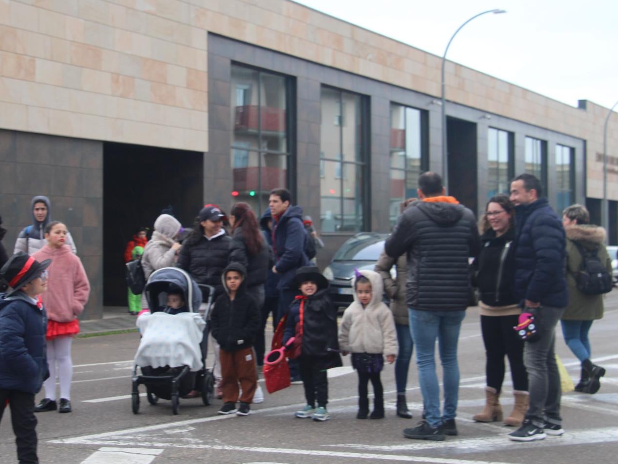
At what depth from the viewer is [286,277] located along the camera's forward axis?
391 inches

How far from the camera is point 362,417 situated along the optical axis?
7.99m

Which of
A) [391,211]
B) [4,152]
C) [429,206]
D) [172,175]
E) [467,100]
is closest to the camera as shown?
[429,206]

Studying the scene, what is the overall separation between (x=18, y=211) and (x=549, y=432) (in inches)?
512

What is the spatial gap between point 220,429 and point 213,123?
16.3 meters

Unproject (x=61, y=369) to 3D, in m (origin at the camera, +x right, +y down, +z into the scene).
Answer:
(-2.30, 1.28, 8.36)

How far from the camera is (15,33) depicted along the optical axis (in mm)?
17441

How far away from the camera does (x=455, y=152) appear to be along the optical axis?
40.6 m

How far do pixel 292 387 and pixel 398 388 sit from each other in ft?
6.76

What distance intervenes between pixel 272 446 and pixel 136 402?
73.3 inches

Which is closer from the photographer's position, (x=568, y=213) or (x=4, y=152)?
(x=568, y=213)

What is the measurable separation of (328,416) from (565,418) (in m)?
2.05

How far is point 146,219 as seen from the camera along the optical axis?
2329 cm

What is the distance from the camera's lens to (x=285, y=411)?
842 cm

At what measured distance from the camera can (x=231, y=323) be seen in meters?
8.21

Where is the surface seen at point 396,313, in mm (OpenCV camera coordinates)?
(757, 709, 8001)

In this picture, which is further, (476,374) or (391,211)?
(391,211)

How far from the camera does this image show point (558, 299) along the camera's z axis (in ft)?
23.1

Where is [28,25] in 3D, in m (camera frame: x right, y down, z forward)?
(-5.59, -4.11, 17.76)

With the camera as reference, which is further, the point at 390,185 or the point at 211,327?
the point at 390,185

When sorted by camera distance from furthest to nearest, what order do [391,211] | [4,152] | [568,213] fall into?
[391,211]
[4,152]
[568,213]

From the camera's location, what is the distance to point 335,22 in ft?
96.2

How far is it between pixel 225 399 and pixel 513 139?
38.0 m
